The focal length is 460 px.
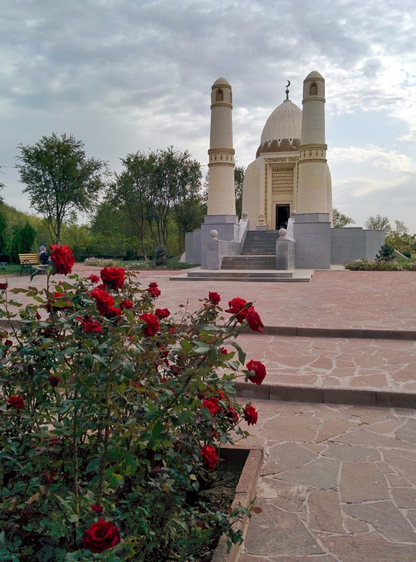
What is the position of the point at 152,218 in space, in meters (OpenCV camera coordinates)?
(-3.89, -4.44, 32.16)

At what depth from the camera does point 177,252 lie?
43.0m

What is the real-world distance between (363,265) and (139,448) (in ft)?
64.1

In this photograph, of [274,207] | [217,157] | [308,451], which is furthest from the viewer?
[274,207]

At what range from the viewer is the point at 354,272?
62.3ft

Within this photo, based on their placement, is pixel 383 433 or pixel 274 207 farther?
pixel 274 207

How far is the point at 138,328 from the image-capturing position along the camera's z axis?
188 cm

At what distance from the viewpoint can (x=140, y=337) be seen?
2.11 metres

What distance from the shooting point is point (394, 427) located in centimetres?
381

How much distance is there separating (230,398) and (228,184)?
21.4 meters

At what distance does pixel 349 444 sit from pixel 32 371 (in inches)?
94.7

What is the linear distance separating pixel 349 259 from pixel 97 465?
23.5 m

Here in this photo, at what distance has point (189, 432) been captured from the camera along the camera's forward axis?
2.44 metres

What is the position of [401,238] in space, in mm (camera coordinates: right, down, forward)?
(16950, -3727, 39906)

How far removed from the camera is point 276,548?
227cm

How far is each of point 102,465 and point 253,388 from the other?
3.03 m

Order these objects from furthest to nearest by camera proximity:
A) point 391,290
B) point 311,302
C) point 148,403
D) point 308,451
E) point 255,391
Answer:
point 391,290
point 311,302
point 255,391
point 308,451
point 148,403

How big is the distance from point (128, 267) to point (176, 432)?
965 millimetres

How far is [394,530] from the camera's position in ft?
7.88

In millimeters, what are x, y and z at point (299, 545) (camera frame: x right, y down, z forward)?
(463, 1331, 2295)

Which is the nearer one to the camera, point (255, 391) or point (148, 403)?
point (148, 403)

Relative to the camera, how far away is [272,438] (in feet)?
11.8

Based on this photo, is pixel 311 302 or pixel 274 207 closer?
pixel 311 302
